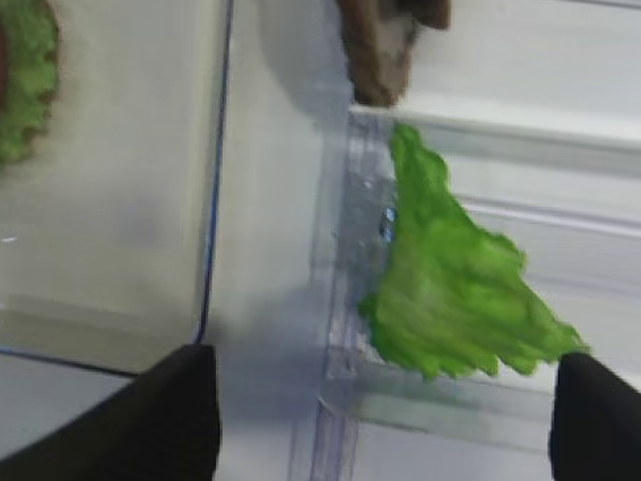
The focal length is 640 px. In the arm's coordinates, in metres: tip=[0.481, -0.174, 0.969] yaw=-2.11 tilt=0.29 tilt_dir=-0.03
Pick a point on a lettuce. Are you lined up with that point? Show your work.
Lettuce: at (453, 310)
Spot straight below the gripper: (429, 293)
Gap right in the image ≈ 0.007 m
Gap up in the image ≈ -0.006 m
Image right, in the arm's axes = (cos(yaw), sin(yaw)) = (cos(-2.11), sin(-2.11)) = (-0.513, -0.858)
Image up, in the arm's axes = (-sin(yaw), cos(yaw)) = (0.858, -0.513)
Move = gap right * image right + gap up * image up = 0.007 * (-0.513, -0.858) + (-0.006) * (0.858, -0.513) = (-0.009, -0.003) m
Goal = tip + move = (0.481, -0.174) + (-0.009, -0.003) = (0.472, -0.177) m
Length of the move = sqrt((-0.009)^2 + (-0.003)^2) = 0.009 m
Lined up (within 0.02 m)? 0.009 < 0.02, so yes
